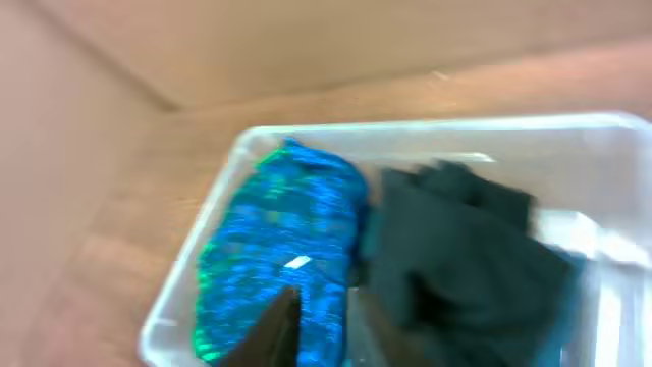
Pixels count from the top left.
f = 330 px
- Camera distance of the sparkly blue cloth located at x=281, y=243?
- about 0.314 m
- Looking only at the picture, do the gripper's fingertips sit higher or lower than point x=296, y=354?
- higher
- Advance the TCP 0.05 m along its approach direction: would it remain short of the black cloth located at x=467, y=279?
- yep
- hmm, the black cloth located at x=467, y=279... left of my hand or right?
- right
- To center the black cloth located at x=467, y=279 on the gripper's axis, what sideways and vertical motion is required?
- right: 0.096 m; down: 0.080 m
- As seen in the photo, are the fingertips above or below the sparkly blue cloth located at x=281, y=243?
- below
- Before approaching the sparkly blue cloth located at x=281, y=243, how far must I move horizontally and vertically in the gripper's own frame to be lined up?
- left: 0.041 m; down: 0.112 m
